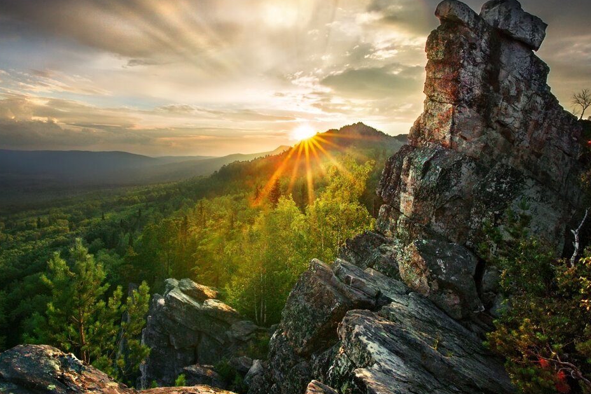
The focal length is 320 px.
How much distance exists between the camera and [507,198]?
73.9 ft

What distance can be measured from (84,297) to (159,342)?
57.8ft

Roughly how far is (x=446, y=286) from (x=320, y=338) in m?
8.85

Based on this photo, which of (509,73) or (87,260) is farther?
(509,73)

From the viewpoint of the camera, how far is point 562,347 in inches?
492

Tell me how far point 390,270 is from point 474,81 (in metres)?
16.5

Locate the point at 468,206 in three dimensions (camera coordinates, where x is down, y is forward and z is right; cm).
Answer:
(68, 2478, 1266)

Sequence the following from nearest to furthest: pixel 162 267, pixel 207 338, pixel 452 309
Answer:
pixel 452 309 → pixel 207 338 → pixel 162 267

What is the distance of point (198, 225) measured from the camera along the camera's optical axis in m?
69.7

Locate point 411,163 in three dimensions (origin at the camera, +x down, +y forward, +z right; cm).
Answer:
(-281, 2772, 962)

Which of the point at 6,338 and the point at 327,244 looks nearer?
the point at 327,244

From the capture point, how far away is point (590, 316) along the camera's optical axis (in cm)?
1265

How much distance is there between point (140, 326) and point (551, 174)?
34.2 m

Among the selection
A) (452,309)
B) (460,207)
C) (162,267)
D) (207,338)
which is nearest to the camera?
(452,309)

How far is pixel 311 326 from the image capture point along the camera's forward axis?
19094mm

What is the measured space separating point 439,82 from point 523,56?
6422mm

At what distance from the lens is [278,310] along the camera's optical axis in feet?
129

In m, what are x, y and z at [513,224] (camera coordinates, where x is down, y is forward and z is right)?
(1.54, 19.33, 12.31)

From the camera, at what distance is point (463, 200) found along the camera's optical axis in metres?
24.9

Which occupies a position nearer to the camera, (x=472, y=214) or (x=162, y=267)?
(x=472, y=214)

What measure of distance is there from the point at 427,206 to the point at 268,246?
20.5 m

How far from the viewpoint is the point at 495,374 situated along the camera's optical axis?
16130 mm

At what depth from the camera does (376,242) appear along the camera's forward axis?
2974cm
